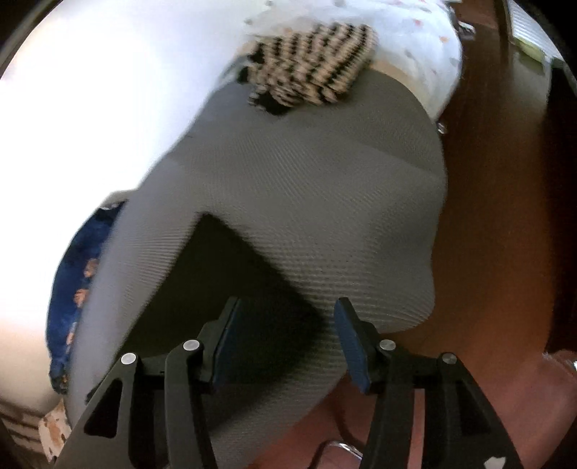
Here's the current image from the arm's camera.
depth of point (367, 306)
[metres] 0.163 m
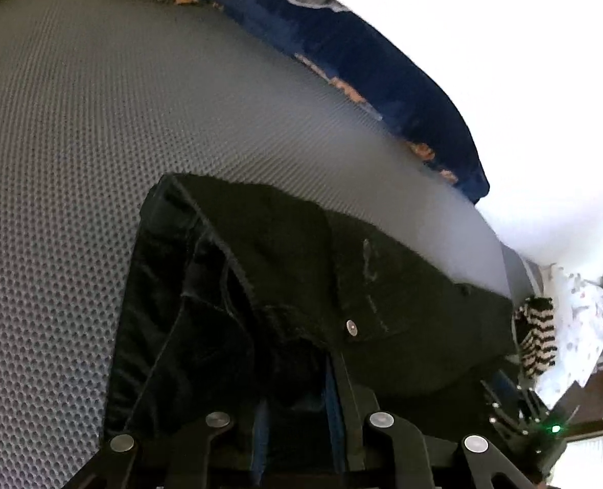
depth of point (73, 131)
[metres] 0.190 m
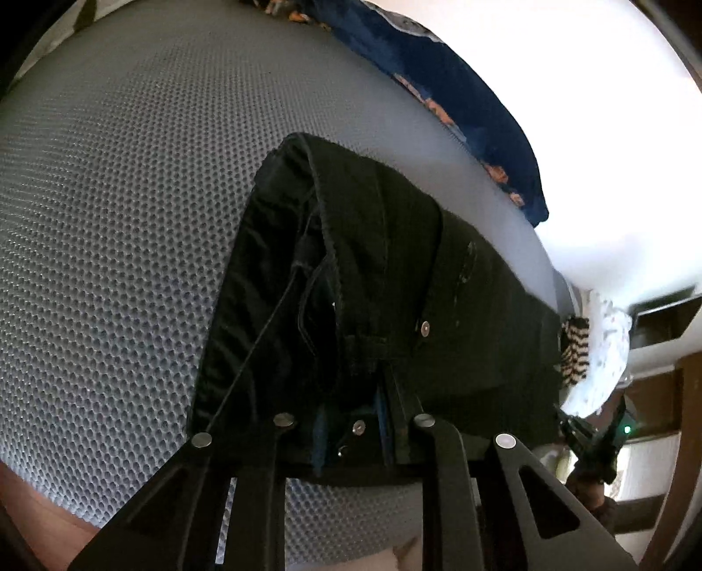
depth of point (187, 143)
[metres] 0.142 m
